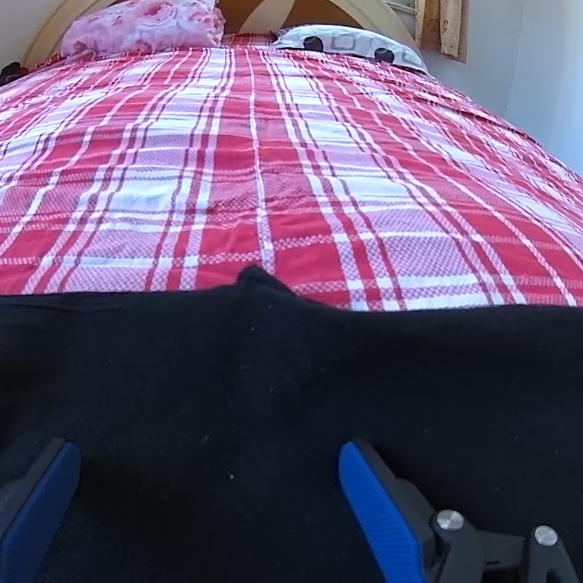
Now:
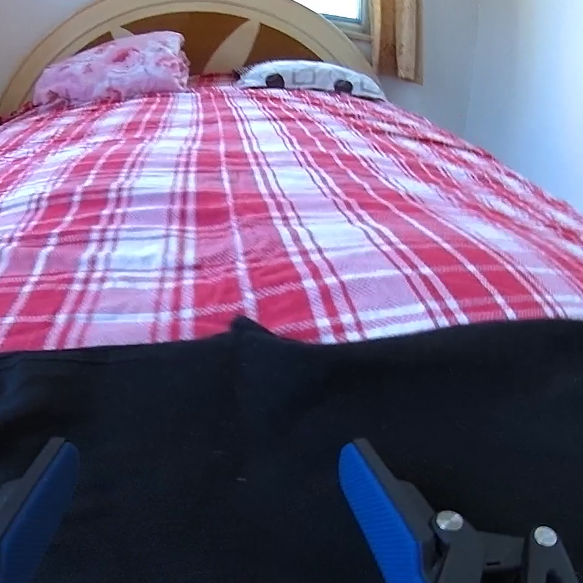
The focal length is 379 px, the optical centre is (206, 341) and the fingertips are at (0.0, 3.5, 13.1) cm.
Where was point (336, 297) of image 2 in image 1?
[372, 257]
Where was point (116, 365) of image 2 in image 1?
[94, 315]
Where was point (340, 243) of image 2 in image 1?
[379, 197]
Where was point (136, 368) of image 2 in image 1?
[118, 320]
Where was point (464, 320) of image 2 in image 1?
[521, 299]
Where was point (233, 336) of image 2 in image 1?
[242, 289]
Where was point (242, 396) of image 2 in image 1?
[245, 366]
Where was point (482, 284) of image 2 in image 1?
[539, 262]
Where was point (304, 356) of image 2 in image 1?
[327, 323]
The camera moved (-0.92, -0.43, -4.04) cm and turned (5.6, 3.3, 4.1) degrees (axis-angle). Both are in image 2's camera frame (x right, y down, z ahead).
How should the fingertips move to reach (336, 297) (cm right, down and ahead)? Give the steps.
Same point in image 1: (372, 257)
Lens distortion: too large to triangulate
Depth ≈ 22.0 cm
Right of the camera ≈ 7.9 cm
Down from the camera ≈ -2.6 cm
From the fingertips = (right, down, depth) - fingertips = (7.9, -2.6, 22.0) - (0.0, 3.5, 13.1) = (7.9, -6.1, 8.9) cm
Between the fingers? no
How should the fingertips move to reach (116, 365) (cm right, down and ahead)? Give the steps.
Same point in image 1: (94, 315)
Lens distortion: small
Corrected for the turn = (94, 315) rotated by (-5.6, -3.3, -4.1) degrees = (70, 361)
Shift in x = 70 - 116 = -46 px
Pixels from centre = 70 - 206 = -136 px
Depth = (focal length · move right - pixels from centre · move ahead) / shift = (379 · (-0.92) - (-136) · (-4.04)) / (-46) = (-348.68 - 549.44) / (-46) = -898.12 / (-46) = 19.5 cm
Right of the camera = (x - centre x) · depth / focal length = (116 - 206) · 19.5 / 379 = -4.6 cm
Down from the camera = (y - centre y) · depth / focal length = (365 - 341) · 19.5 / 379 = 1.2 cm
From the fingertips = (right, down, depth) - fingertips = (-4.6, 1.2, 19.5) - (0.0, 3.5, 13.1) = (-4.6, -2.3, 6.4) cm
Between the fingers? no
